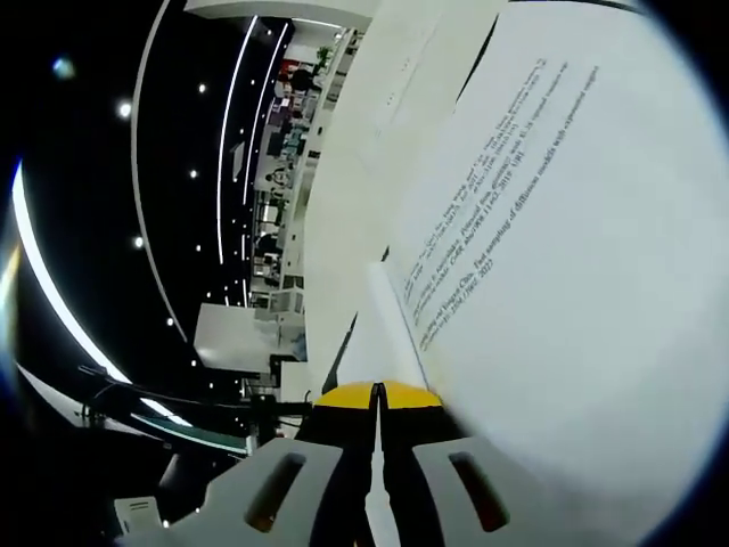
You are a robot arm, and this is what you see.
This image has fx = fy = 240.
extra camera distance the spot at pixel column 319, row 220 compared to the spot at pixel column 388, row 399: 49.0 cm
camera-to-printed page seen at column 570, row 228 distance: 5.5 cm
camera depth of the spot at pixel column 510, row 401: 7.1 cm
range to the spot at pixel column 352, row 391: 9.8 cm
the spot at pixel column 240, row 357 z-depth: 372.2 cm
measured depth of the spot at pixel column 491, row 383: 8.2 cm
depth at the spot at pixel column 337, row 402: 8.7 cm
